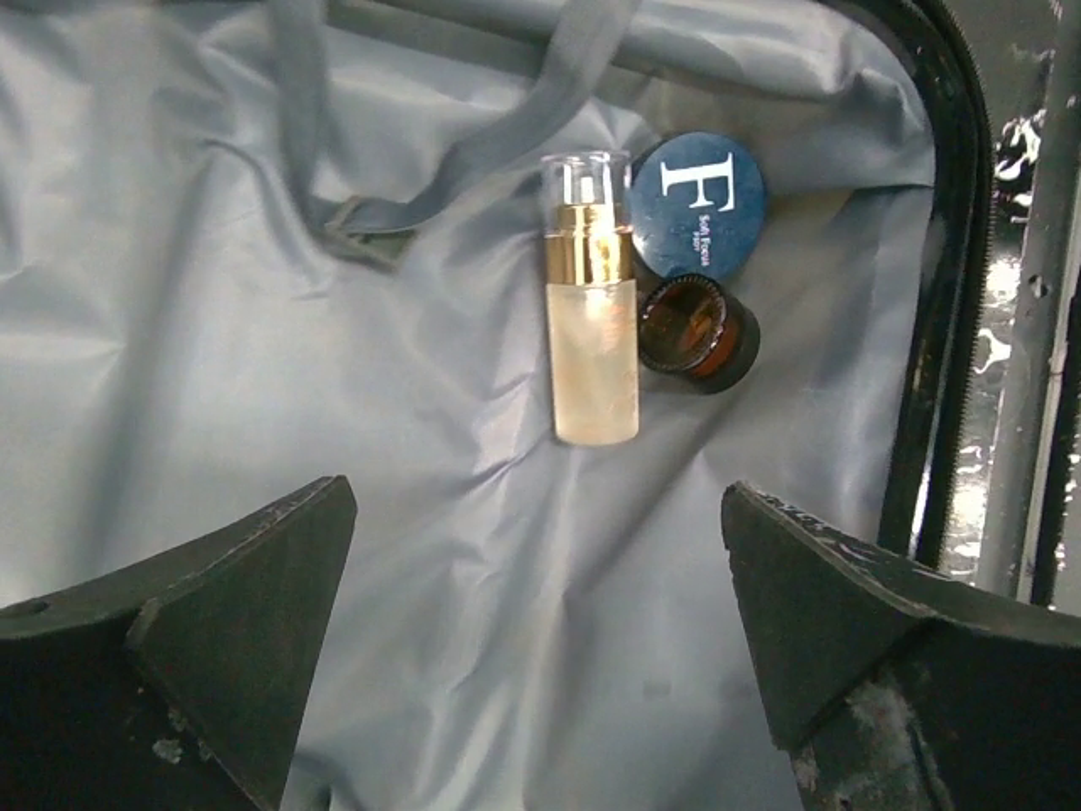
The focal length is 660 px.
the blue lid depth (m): 0.280
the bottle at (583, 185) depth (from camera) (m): 0.257
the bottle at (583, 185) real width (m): 0.036
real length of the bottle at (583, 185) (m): 0.119
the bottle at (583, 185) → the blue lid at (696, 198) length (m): 0.055
